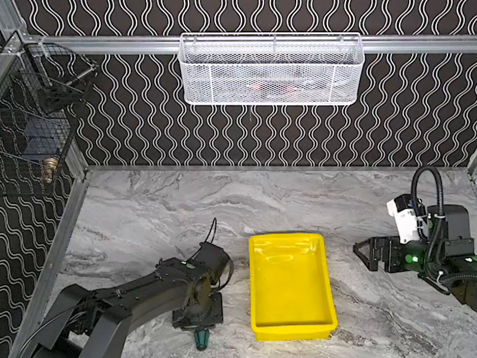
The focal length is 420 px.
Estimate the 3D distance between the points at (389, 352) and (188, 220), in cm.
58.8
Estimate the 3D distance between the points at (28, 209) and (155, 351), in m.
0.470
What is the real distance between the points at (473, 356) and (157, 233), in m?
0.785
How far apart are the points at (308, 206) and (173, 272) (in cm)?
56.8
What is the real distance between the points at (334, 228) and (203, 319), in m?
0.448
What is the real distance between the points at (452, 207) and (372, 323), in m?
0.353
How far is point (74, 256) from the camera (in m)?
1.037
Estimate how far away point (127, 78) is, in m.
1.051
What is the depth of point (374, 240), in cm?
77.6
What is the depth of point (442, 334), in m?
0.916
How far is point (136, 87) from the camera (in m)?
1.073
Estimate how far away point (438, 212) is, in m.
0.688
